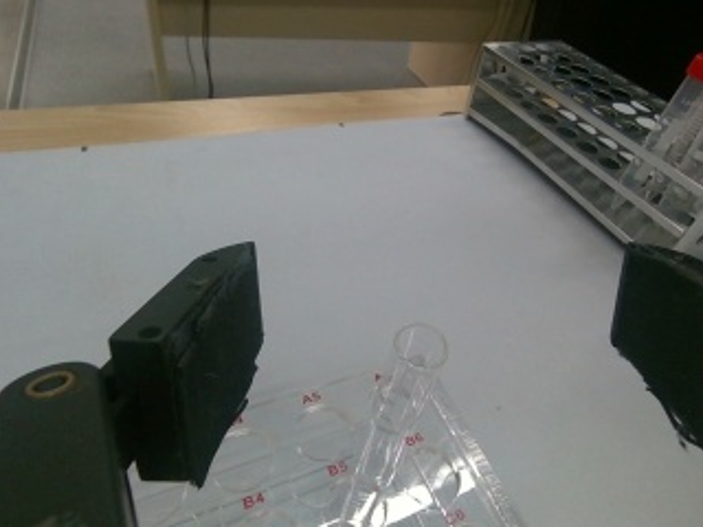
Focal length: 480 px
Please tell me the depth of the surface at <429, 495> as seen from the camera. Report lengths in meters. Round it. 0.20 m
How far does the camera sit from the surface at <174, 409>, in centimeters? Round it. 7 cm
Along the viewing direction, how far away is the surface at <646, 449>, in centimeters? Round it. 23 cm
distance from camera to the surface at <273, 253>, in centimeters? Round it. 30 cm
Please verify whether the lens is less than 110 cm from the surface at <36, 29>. no
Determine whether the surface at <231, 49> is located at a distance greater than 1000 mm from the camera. yes
